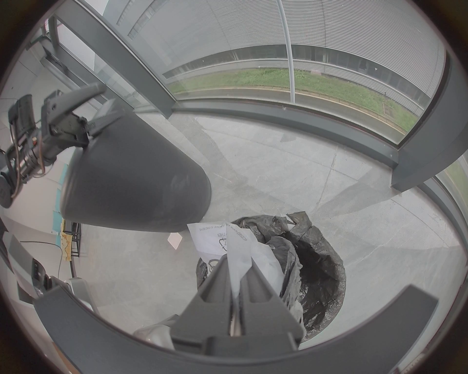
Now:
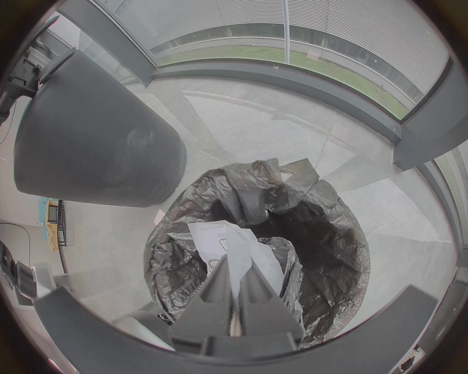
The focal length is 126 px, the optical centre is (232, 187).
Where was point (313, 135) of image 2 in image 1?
[317, 171]
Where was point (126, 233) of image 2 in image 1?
[153, 253]
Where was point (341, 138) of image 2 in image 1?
[341, 171]
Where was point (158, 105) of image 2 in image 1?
[181, 139]
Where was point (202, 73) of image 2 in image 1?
[219, 111]
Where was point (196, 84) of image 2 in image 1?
[215, 121]
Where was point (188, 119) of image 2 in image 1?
[211, 156]
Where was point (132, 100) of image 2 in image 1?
[170, 150]
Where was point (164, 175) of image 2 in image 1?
[196, 208]
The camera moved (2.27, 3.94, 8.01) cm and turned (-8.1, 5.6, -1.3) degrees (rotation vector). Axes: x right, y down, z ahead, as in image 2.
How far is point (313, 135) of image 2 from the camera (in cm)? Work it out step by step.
Same point in image 1: (317, 171)
Lens distortion: too large to triangulate
Estimated depth ≈ 27.4 cm
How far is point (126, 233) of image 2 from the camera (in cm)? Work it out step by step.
Same point in image 1: (153, 253)
Lens distortion: too large to triangulate
Estimated depth ≈ 44.1 cm
